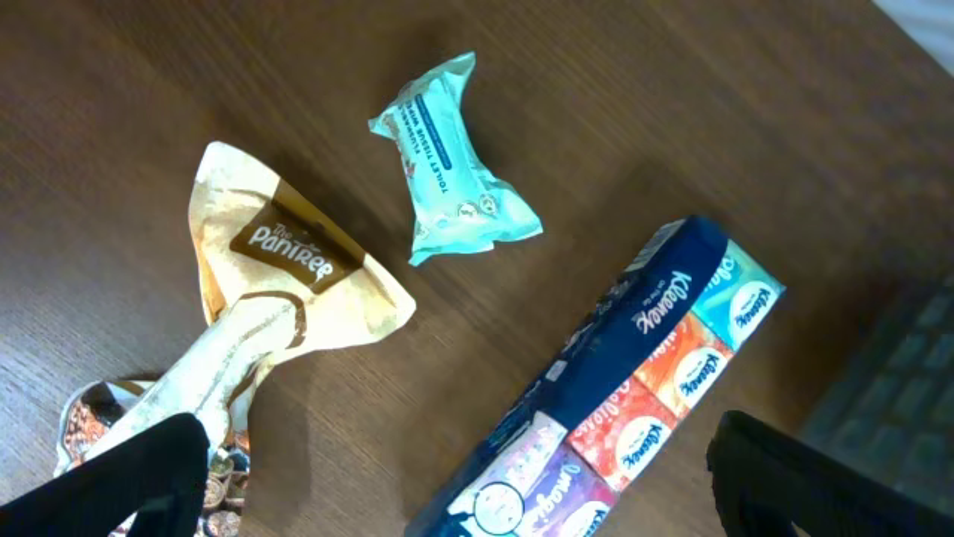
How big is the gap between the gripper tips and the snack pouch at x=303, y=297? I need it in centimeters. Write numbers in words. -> twenty centimetres
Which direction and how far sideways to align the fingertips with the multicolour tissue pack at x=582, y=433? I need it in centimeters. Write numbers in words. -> six centimetres right
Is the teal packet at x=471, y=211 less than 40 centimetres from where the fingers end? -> yes
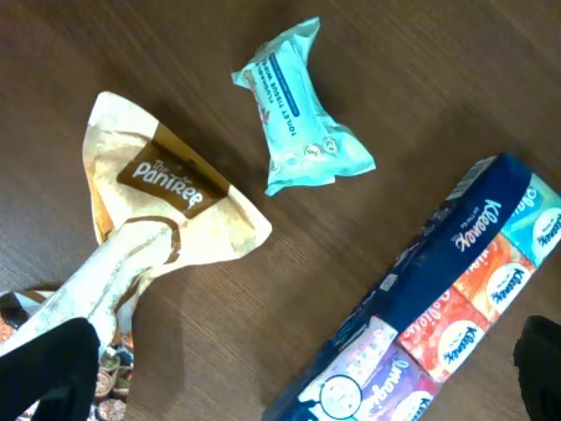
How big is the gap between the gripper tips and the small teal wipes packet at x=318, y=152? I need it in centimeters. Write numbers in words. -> twenty centimetres
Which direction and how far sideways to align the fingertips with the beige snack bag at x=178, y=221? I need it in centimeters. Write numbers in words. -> ten centimetres left
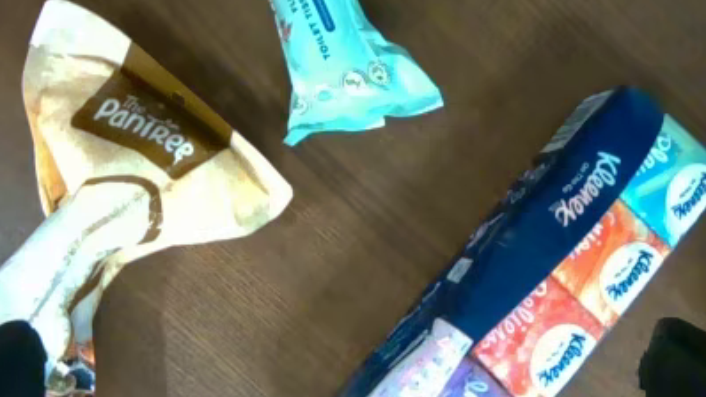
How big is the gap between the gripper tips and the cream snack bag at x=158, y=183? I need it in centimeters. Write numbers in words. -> twenty centimetres
